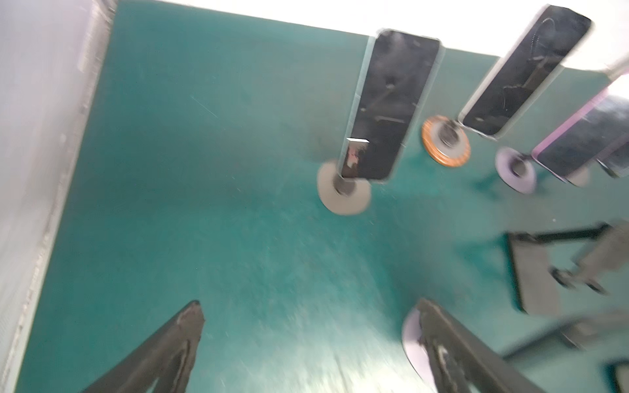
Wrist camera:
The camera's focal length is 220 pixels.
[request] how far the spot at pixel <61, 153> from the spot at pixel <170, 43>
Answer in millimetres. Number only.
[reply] 214
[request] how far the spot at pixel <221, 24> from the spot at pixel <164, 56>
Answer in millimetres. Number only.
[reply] 116
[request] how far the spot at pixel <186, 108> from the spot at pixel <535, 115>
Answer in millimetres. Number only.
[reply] 694
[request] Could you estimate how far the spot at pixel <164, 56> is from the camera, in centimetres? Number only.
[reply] 34.7
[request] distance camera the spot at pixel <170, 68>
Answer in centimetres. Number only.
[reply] 34.2
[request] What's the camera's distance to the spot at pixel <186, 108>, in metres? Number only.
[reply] 0.326
